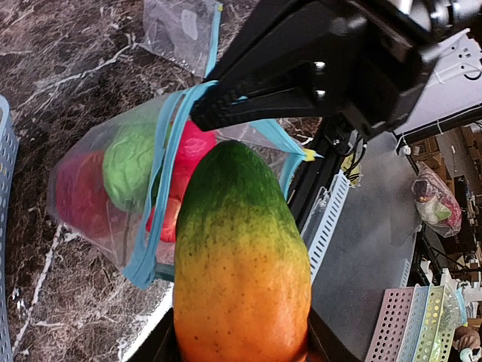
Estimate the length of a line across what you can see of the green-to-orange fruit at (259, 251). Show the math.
Physical size ≈ 4.4 cm
Edges: (175, 251), (306, 251)
Size in pixels = 306 − 175 = 131 px
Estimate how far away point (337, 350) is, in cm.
5.9
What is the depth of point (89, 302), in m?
0.232
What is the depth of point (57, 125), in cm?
25.3
